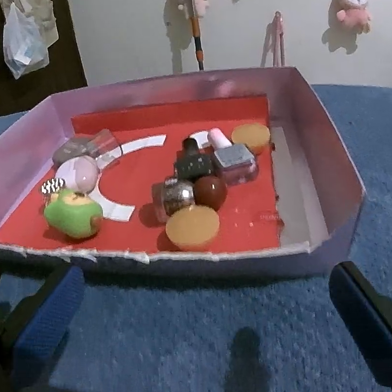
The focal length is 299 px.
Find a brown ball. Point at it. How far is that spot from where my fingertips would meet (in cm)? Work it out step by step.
Where the fingertips would meet: pixel (208, 261), depth ≈ 12.9 cm
Brown ball: pixel (211, 191), depth ≈ 22.1 cm
Forward = object depth - fingertip depth = 22.1 - 12.9 = 9.2 cm
Right of the fingertips ≈ 0.3 cm
Down from the fingertips ≈ -2.8 cm
Straight-line distance = √(forward² + right² + down²) = √(9.2² + 0.3² + (-2.8)²) = 9.6 cm
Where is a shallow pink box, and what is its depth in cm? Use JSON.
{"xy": [341, 176], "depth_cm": 17.0}
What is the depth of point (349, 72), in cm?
133.6
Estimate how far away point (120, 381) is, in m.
0.134
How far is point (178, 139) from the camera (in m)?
0.336
